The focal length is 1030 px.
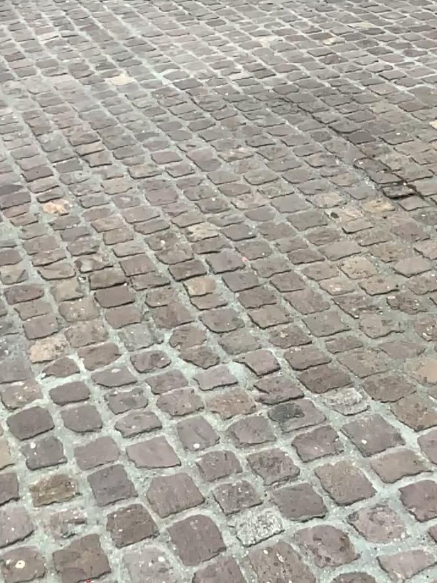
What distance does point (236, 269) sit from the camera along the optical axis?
2819 millimetres

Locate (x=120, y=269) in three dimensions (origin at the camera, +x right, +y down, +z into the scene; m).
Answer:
(-0.27, -0.06, 2.85)

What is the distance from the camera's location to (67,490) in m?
2.09

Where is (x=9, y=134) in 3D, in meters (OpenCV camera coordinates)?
(-0.77, -0.58, 3.76)

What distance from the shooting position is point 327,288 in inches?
107

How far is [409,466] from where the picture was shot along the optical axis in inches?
83.1

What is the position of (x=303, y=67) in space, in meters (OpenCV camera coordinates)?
(0.35, -0.91, 4.17)

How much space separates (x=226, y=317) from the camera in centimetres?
261

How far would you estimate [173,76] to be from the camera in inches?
164

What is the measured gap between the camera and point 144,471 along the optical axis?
6.99 feet

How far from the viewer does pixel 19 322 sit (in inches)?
104

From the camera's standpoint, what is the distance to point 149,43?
14.9 ft

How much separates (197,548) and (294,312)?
83 cm
